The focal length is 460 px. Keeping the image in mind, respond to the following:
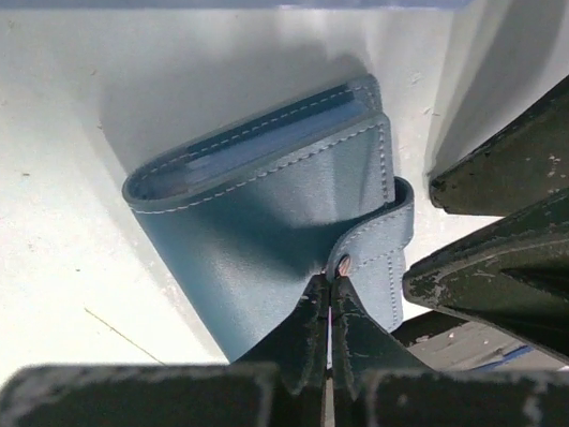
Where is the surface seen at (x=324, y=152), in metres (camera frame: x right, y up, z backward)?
(0.011, 0.016, -0.126)

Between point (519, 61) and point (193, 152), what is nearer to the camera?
point (193, 152)

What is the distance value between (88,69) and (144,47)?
14 millimetres

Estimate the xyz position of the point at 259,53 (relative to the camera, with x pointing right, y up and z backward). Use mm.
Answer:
(-6, 42, -123)

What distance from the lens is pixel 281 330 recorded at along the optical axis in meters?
0.098

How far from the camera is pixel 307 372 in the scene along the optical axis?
0.074 metres

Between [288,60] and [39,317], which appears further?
[39,317]

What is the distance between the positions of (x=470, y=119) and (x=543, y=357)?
224 millimetres

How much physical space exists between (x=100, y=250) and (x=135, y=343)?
4.4 centimetres

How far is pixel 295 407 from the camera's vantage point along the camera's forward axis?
0.142 feet

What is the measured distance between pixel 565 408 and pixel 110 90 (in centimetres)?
11.5

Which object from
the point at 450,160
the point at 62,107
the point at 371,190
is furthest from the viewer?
the point at 450,160

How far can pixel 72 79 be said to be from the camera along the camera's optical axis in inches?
4.45

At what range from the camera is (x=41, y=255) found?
136mm

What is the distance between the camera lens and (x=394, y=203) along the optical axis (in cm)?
15.0

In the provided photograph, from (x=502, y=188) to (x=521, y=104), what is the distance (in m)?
0.035

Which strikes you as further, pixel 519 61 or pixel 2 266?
pixel 519 61

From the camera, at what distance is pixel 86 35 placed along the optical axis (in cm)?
10.9

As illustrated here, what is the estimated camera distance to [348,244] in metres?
0.146

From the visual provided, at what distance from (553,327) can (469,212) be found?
5.9 cm

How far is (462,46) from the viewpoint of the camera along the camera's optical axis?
14.3 centimetres

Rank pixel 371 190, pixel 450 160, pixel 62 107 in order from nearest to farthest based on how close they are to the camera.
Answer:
pixel 62 107
pixel 371 190
pixel 450 160

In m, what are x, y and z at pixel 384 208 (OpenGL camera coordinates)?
(0.032, 0.002, -0.147)
